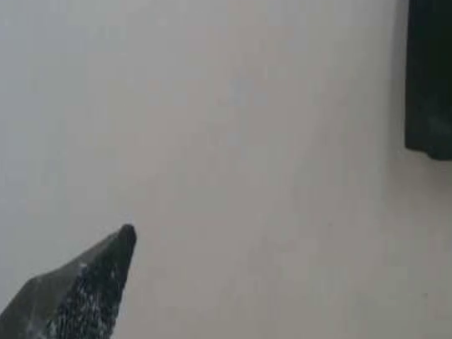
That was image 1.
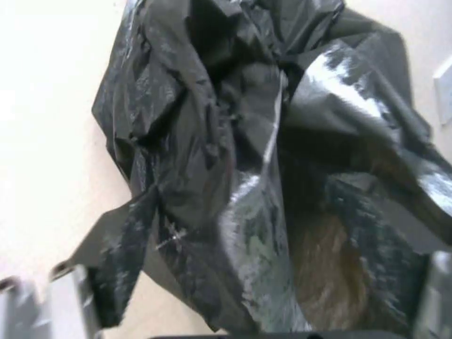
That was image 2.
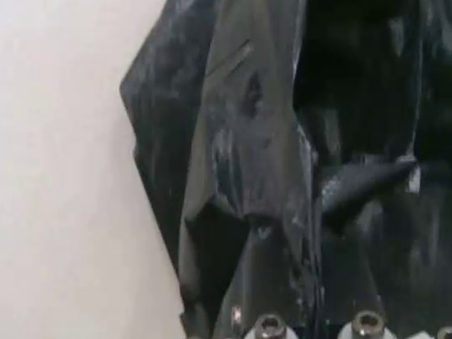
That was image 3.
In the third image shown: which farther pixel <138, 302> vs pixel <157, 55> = pixel <138, 302>
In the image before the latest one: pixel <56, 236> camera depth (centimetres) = 24.9
